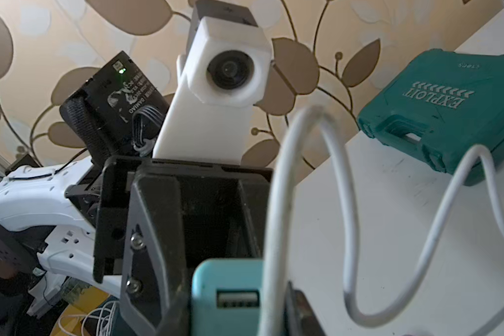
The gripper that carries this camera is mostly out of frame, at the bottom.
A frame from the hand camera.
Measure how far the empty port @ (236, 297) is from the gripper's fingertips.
1.0 cm
